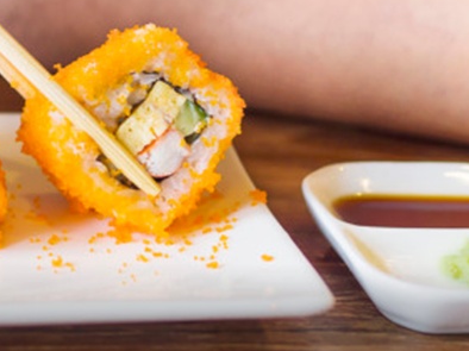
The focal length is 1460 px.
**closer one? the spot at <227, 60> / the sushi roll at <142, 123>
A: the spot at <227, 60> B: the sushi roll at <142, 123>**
B

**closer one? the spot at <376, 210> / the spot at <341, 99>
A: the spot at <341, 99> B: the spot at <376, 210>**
B

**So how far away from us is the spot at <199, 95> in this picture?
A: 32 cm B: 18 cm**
A

